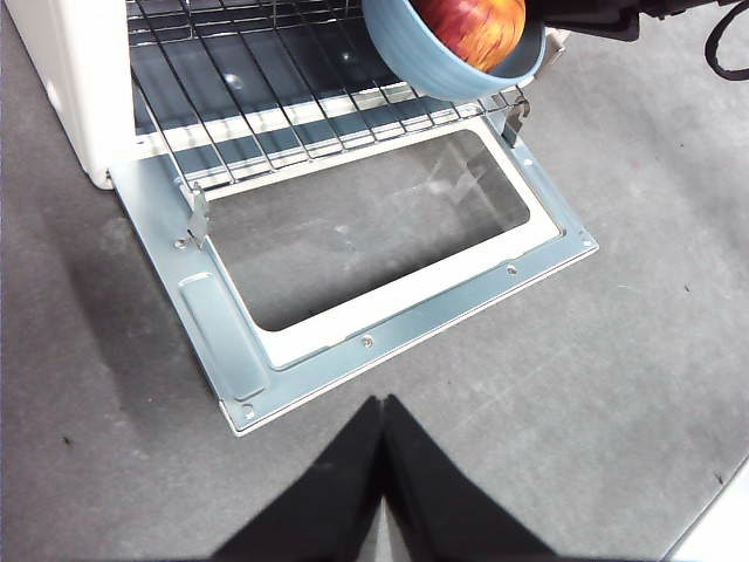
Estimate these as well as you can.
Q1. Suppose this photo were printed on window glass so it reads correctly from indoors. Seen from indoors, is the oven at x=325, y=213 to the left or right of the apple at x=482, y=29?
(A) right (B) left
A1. (B)

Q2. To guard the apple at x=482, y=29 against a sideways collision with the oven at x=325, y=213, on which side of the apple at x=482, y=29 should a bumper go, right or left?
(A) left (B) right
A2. (A)

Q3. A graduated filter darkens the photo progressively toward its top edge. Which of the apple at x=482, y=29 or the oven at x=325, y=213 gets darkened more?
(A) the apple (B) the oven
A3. (A)

